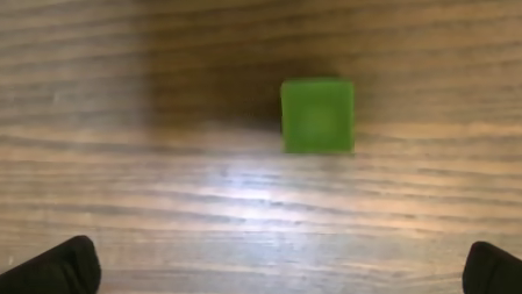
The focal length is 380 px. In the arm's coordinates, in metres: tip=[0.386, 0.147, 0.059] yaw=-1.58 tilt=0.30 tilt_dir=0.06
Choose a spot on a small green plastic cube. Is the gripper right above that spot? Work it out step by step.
Small green plastic cube: pixel (317, 100)
Spot straight below the gripper: (284, 177)
Offset right in the image ≈ 0.013 m
Offset up in the image ≈ 0.038 m
Image right, in the arm's axes = (cos(yaw), sin(yaw)) = (cos(-1.58), sin(-1.58)) = (-0.009, -1.000)
Image up, in the arm's axes = (-sin(yaw), cos(yaw)) = (1.000, -0.009)
Move = offset right × image right + offset up × image up = 0.013 × (-0.009, -1.000) + 0.038 × (1.000, -0.009) = (0.038, -0.013) m
New position = tip + move = (0.386, 0.147) + (0.038, -0.013) = (0.424, 0.134) m
Distance to move = √(0.038² + (-0.013)²) = 0.040 m
Lined up (within 0.02 m)? 0.040 ≥ 0.02, so no
